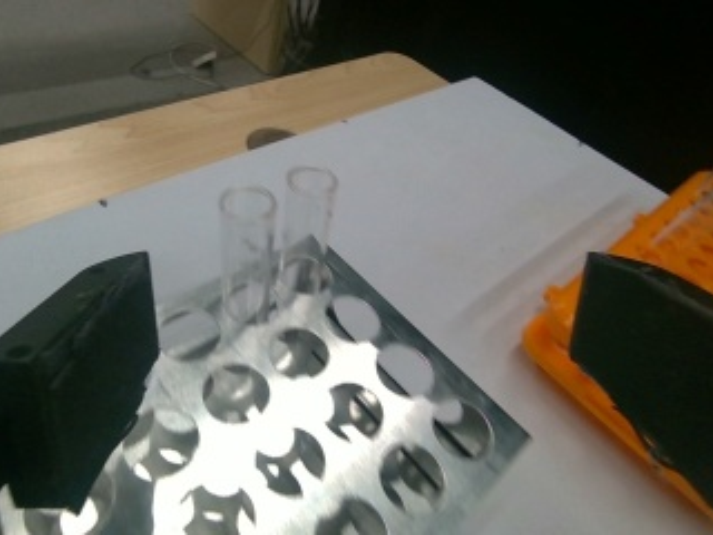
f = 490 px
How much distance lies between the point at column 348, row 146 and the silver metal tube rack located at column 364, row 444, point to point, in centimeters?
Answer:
About 27.1 centimeters apart.
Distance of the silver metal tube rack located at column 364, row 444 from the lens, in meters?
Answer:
0.134 meters.
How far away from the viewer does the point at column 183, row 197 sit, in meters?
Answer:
Around 0.283 meters.
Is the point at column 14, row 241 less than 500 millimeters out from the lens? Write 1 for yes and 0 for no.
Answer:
1
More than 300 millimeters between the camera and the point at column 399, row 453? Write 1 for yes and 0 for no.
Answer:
0
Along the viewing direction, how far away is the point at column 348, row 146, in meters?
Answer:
Its depth is about 0.366 meters.
